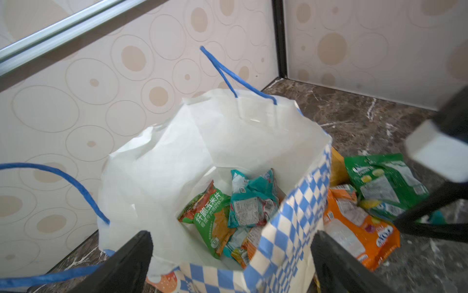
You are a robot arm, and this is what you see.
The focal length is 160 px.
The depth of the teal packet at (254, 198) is thirty-five centimetres.
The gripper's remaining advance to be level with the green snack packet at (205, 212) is twenty-two centimetres.
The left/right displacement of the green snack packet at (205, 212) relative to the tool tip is six centimetres left.
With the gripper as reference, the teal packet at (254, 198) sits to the right.
